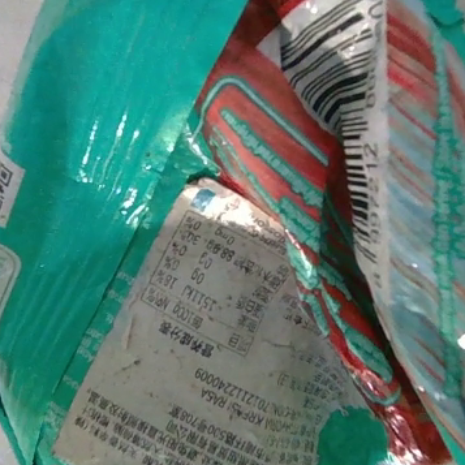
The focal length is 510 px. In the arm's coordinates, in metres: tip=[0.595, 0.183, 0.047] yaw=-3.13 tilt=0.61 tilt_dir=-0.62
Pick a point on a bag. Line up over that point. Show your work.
Bag: pixel (167, 382)
Going straight down, the gripper lands at: (240, 397)
Error right in the image ≈ -0.007 m
Error up in the image ≈ 0.007 m
Image right, in the arm's axes = (cos(yaw), sin(yaw)) = (cos(-3.13), sin(-3.13)) = (-1.000, -0.012)
Image up, in the arm's axes = (-sin(yaw), cos(yaw)) = (0.012, -1.000)
Move = error right × image right + error up × image up = -0.007 × (-1.000, -0.012) + 0.007 × (0.012, -1.000) = (0.007, -0.007) m
Goal = tip + move = (0.595, 0.183) + (0.007, -0.007) = (0.602, 0.176) m
Length of the move = √(0.007² + (-0.007)²) = 0.010 m
Lined up already (within 0.02 m)? 0.010 < 0.02, so yes
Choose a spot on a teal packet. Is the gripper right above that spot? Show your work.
Teal packet: pixel (100, 164)
Going straight down, the gripper lands at: (240, 397)
Error right in the image ≈ -0.010 m
Error up in the image ≈ 0.043 m
Image right, in the arm's axes = (cos(yaw), sin(yaw)) = (cos(-3.13), sin(-3.13)) = (-1.000, -0.012)
Image up, in the arm's axes = (-sin(yaw), cos(yaw)) = (0.012, -1.000)
Move = error right × image right + error up × image up = -0.010 × (-1.000, -0.012) + 0.043 × (0.012, -1.000) = (0.011, -0.043) m
Goal = tip + move = (0.595, 0.183) + (0.011, -0.043) = (0.606, 0.140) m
Length of the move = √(0.011² + (-0.043)²) = 0.044 m
Lined up (within 0.02 m)? 0.044 ≥ 0.02, so no
